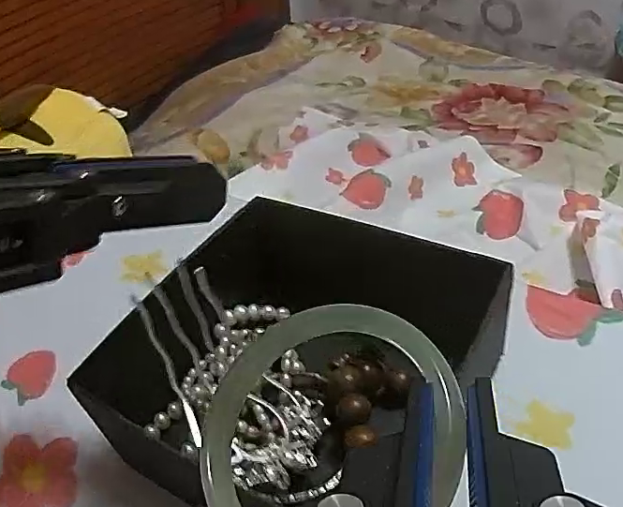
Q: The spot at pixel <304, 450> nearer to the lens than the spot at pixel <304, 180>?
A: yes
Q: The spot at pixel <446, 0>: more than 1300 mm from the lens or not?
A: yes
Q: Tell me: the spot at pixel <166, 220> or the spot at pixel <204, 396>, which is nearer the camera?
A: the spot at pixel <166, 220>
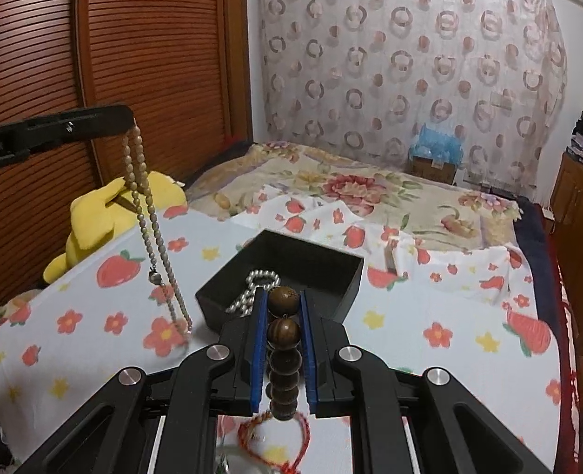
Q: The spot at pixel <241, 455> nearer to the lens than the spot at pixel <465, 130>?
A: yes
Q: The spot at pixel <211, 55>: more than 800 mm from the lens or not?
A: yes
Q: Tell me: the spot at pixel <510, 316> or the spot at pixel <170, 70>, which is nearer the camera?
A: the spot at pixel <510, 316>
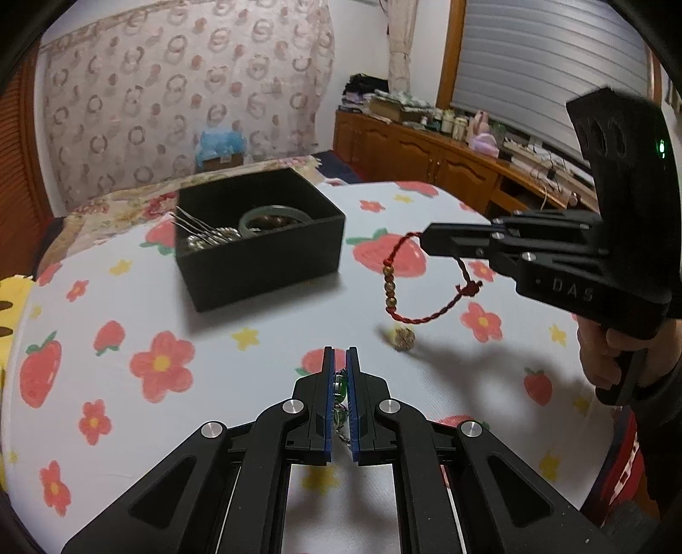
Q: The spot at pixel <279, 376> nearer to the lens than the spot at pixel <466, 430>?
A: no
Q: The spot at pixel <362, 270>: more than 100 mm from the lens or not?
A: yes
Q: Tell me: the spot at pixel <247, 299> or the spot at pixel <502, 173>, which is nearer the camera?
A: the spot at pixel <247, 299>
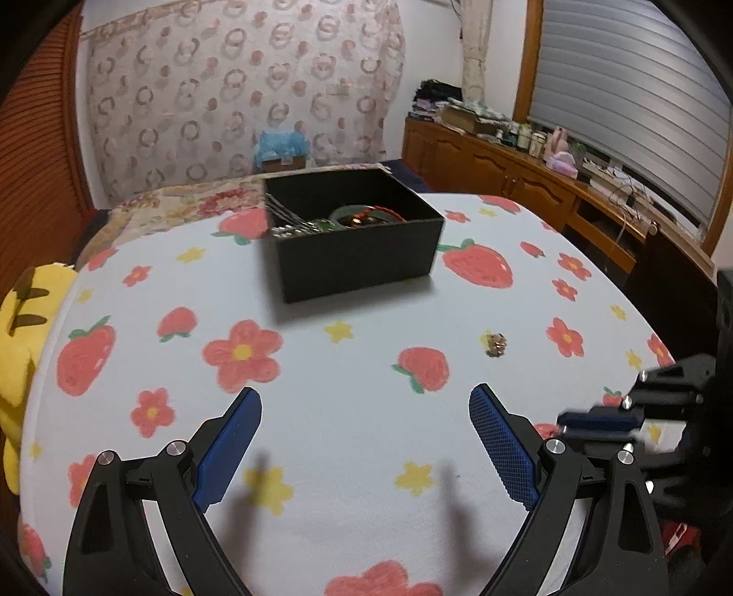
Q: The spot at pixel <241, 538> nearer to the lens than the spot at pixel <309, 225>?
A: yes
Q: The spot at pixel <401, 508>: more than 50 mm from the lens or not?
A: yes
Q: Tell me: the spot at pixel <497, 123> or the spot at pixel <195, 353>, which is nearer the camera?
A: the spot at pixel <195, 353>
